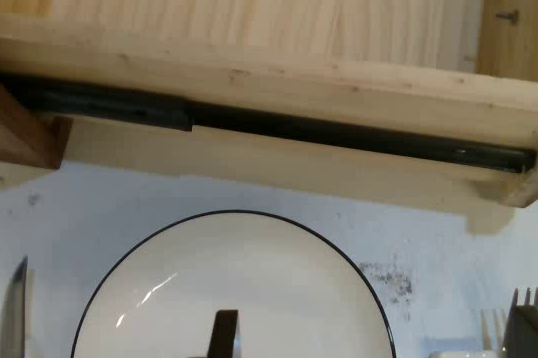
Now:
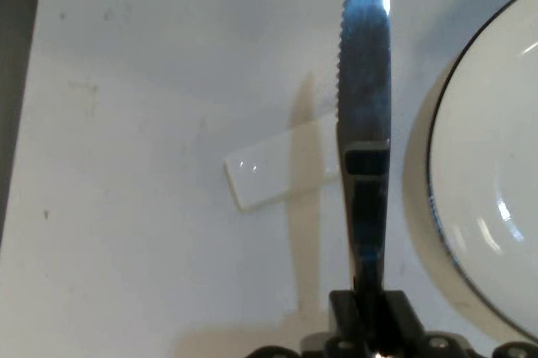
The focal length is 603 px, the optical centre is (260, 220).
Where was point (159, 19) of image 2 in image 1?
out of view
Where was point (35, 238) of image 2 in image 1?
out of view
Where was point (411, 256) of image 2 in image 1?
out of view
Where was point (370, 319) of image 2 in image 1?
out of view
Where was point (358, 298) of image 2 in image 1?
out of view
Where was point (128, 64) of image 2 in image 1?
out of view
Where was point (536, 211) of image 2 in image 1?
out of view
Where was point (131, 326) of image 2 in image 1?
out of view
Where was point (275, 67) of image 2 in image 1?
out of view
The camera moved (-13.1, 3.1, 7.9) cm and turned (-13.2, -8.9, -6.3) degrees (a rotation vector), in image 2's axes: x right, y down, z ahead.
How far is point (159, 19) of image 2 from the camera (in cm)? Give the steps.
Match in image 1: out of view, so can't triangulate
Estimated depth ≈ 34.4 cm
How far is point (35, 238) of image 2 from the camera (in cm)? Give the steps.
Match in image 1: out of view, so can't triangulate
Estimated depth ≈ 35.5 cm
